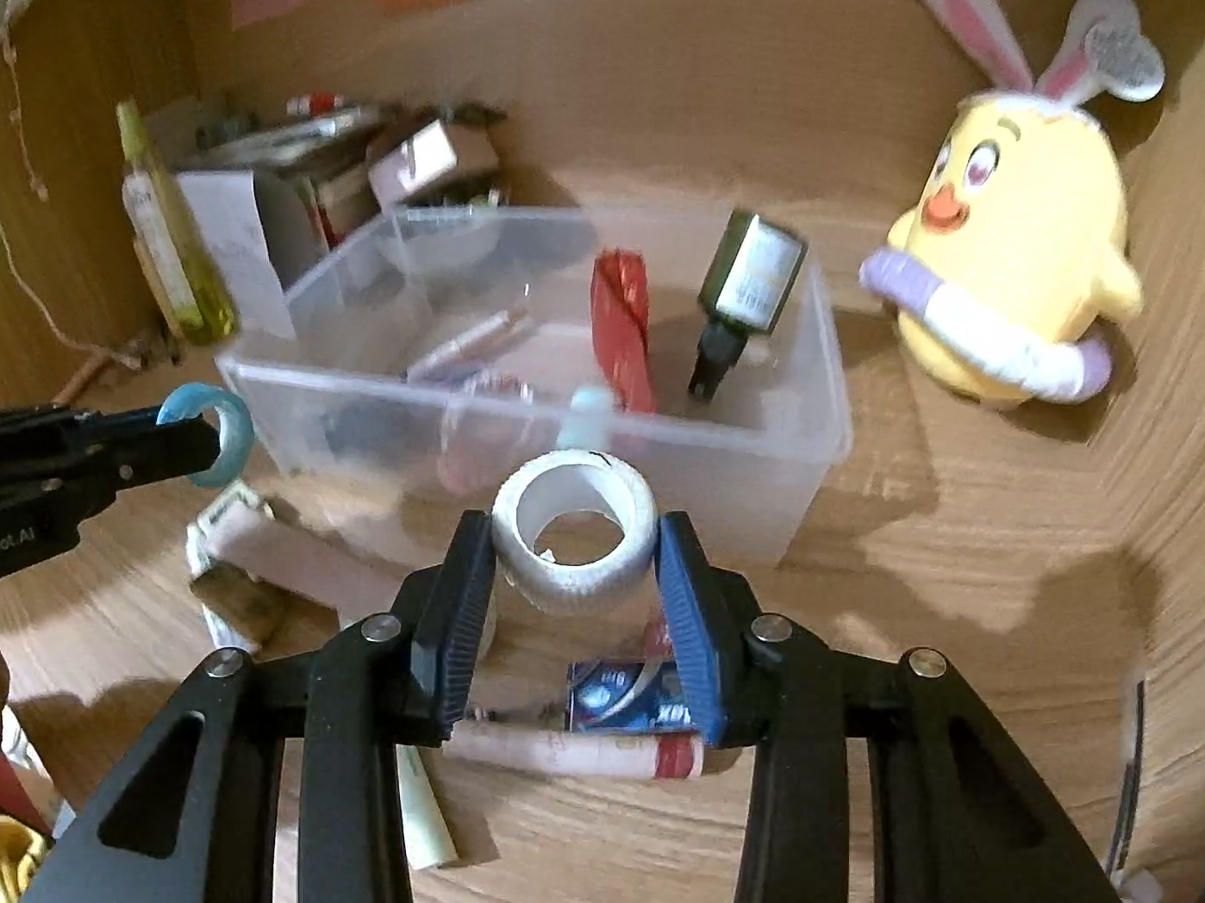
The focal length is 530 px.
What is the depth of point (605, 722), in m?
0.153
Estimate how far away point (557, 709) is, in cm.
16.3
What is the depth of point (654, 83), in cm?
31.9
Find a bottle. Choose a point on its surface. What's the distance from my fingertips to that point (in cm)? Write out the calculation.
Where the fingertips would meet: at (574, 544), depth ≈ 12.9 cm
Bottle: at (754, 266), depth ≈ 22.8 cm
Ahead = object depth - fingertip depth = 22.8 - 12.9 = 9.9 cm
Right of the fingertips ≈ 8.3 cm
Down from the fingertips ≈ -9.6 cm
Distance = √(ahead² + right² + down²) = √(9.9² + 8.3² + (-9.6)²) = 16.1 cm
